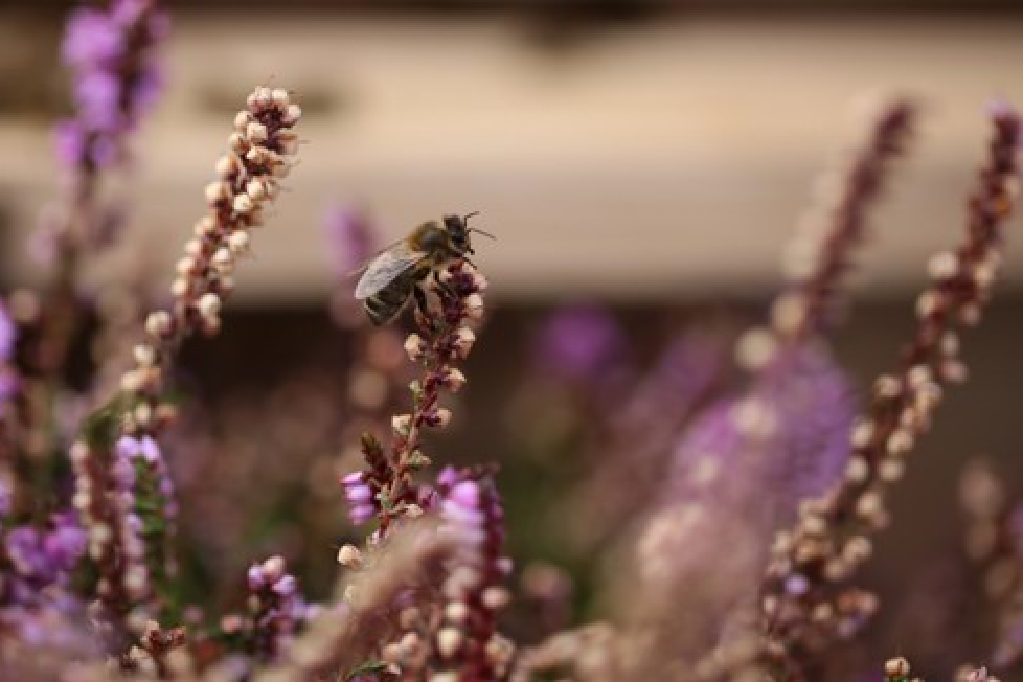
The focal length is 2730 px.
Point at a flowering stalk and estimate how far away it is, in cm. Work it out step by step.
Position in the image: (762, 423)
Endpoints: (657, 666), (900, 105)
Span in the image = sqrt((900 - 657)^2 + (666 - 105)^2) = 611 px
Physical span: about 6.2 cm
Distance = focal length * physical span / span in the image = 2730 * 6.2 / 611 = 27.7 cm
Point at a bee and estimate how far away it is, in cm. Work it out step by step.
Position in the image: (413, 266)
Endpoints: (365, 306), (475, 212)
Span in the image = sqrt((475 - 365)^2 + (306 - 212)^2) = 145 px
Physical span: about 1.3 cm
Distance = focal length * physical span / span in the image = 2730 * 1.3 / 145 = 24.5 cm
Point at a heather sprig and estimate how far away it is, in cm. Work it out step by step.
Position in the image: (151, 358)
Endpoints: (97, 593), (273, 91)
Span in the image = sqrt((273 - 97)^2 + (593 - 91)^2) = 532 px
Physical span: about 4.5 cm
Distance = focal length * physical span / span in the image = 2730 * 4.5 / 532 = 23.1 cm
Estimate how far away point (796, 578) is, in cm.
24.4
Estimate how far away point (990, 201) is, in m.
0.253
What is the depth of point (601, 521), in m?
0.371
